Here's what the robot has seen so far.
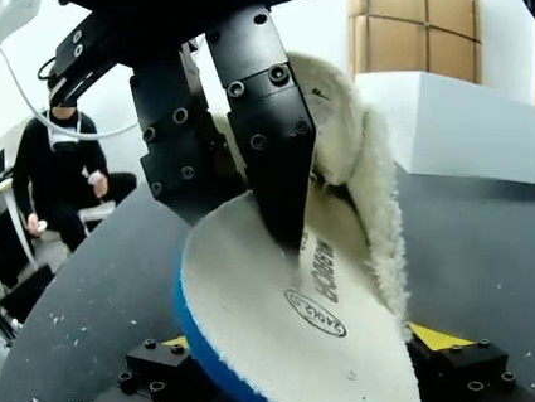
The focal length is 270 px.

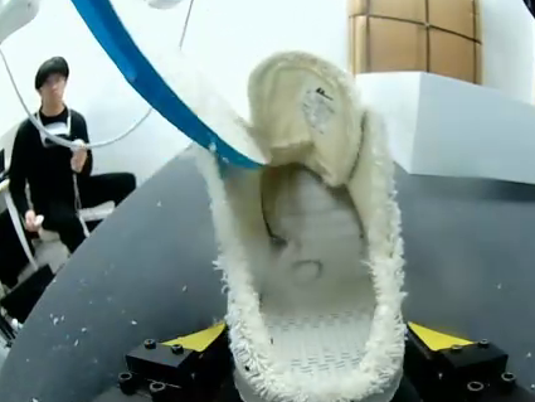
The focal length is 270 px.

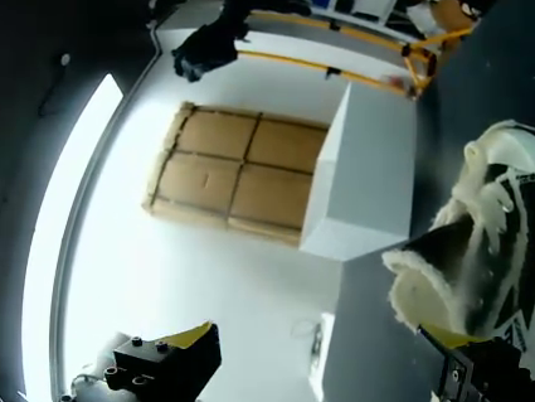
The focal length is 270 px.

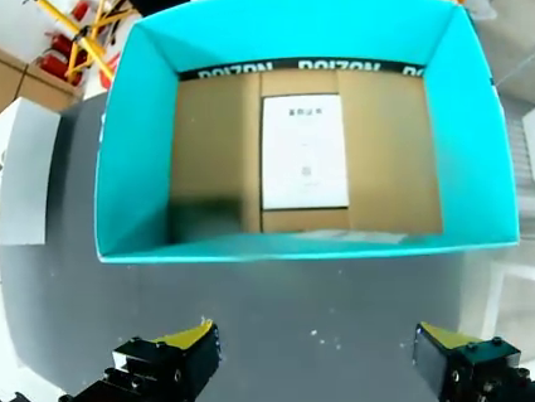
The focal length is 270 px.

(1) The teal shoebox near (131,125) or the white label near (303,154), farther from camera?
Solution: white label
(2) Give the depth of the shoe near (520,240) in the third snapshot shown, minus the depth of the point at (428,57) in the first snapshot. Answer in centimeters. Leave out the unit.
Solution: -99.7
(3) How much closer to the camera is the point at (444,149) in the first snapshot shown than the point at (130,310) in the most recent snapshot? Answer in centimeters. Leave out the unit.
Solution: 7.7
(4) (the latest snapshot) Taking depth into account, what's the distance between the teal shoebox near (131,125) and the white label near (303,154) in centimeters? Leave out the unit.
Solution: 22.7
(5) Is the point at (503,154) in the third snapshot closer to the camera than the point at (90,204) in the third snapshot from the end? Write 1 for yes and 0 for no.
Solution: 1
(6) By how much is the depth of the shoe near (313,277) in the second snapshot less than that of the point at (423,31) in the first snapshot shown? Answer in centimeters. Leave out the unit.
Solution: 91.1
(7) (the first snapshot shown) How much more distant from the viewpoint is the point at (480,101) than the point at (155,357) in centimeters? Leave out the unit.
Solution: 19.4
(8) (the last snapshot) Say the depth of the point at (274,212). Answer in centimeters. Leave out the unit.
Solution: 35.2
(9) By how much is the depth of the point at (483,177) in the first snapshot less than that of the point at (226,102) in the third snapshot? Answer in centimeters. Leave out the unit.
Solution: 163.6
